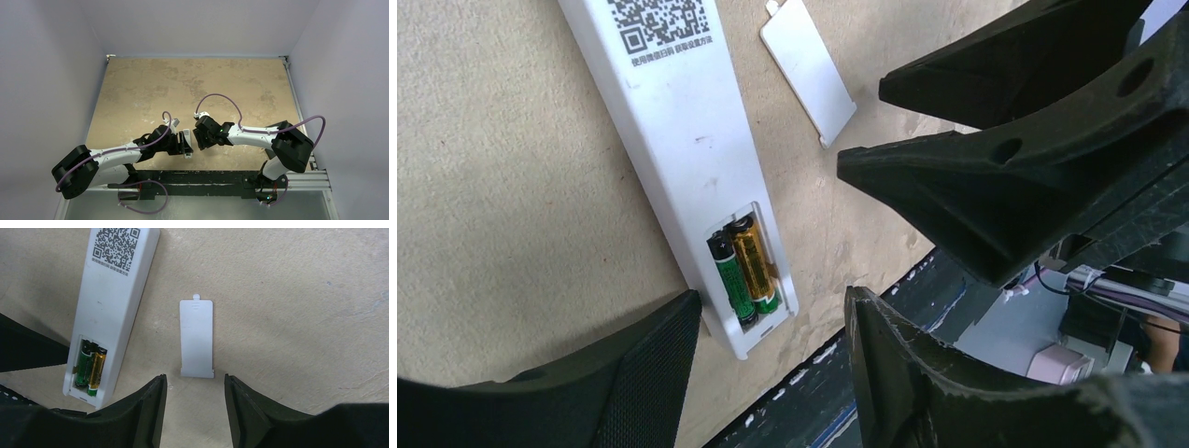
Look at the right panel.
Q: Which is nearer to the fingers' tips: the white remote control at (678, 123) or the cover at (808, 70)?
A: The white remote control
